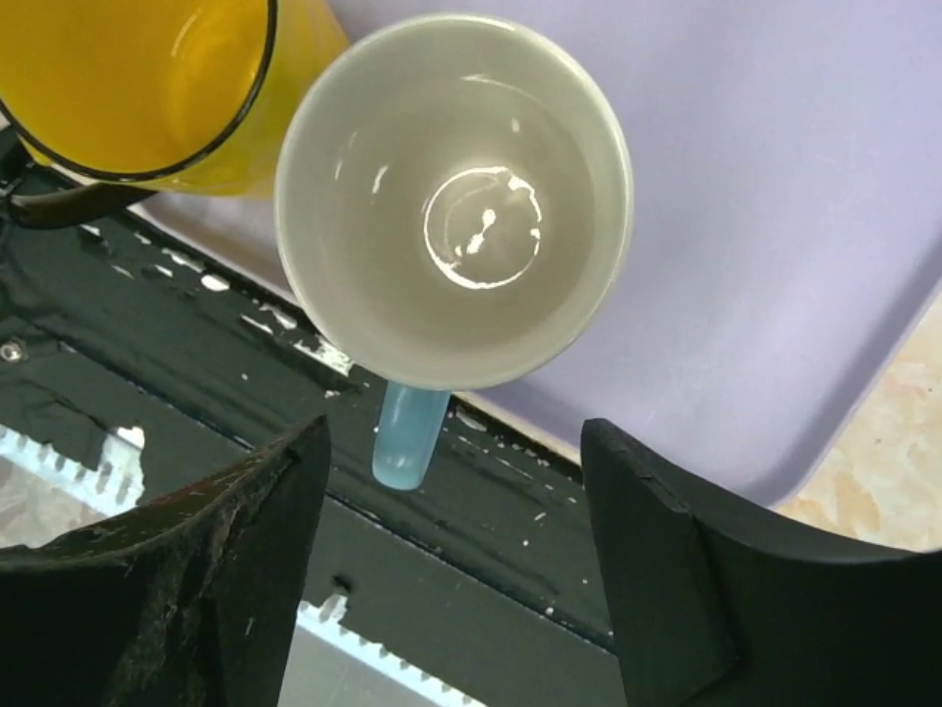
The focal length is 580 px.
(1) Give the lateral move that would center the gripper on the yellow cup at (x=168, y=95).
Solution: About 0.115 m to the left.
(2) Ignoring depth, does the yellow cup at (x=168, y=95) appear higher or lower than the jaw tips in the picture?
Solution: The yellow cup at (x=168, y=95) is higher in the picture.
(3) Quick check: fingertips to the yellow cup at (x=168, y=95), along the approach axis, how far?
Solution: 0.145 m in the pointing direction.
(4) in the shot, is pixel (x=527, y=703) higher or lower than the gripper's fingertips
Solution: In the shot, pixel (x=527, y=703) appears lower than the gripper's fingertips.
